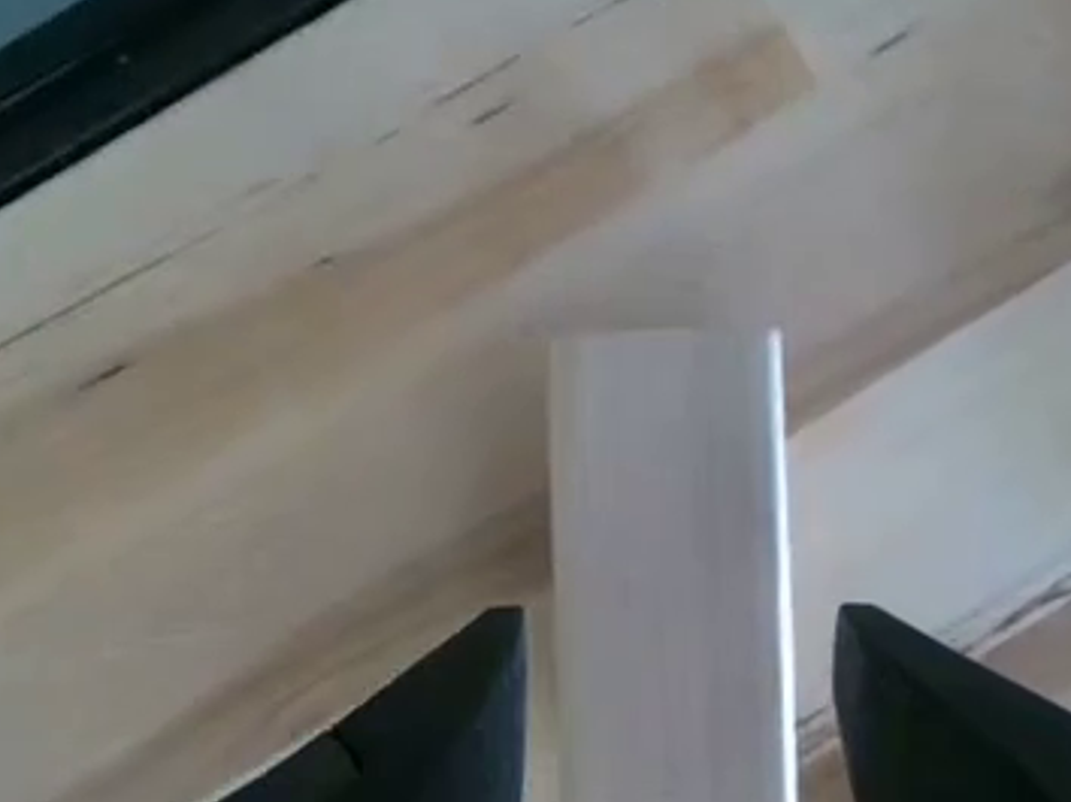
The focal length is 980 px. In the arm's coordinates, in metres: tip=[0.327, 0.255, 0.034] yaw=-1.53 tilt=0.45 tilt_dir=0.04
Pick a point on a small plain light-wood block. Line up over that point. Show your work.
Small plain light-wood block: pixel (664, 397)
Spot straight below the gripper: (685, 635)
Gap right in the image ≈ -0.003 m
Gap up in the image ≈ 0.030 m
Image right, in the arm's axes = (cos(yaw), sin(yaw)) = (cos(-1.53), sin(-1.53)) = (0.041, -0.999)
Image up, in the arm's axes = (-sin(yaw), cos(yaw)) = (0.999, 0.041)
Move = gap right · image right + gap up · image up = -0.003 · (0.041, -0.999) + 0.030 · (0.999, 0.041) = (0.030, 0.004) m
New position = tip + move = (0.327, 0.255) + (0.030, 0.004) = (0.357, 0.259) m
Length of the move = √(0.030² + 0.004²) = 0.030 m
Lined up already (within 0.02 m)? 0.030 ≥ 0.02, so no
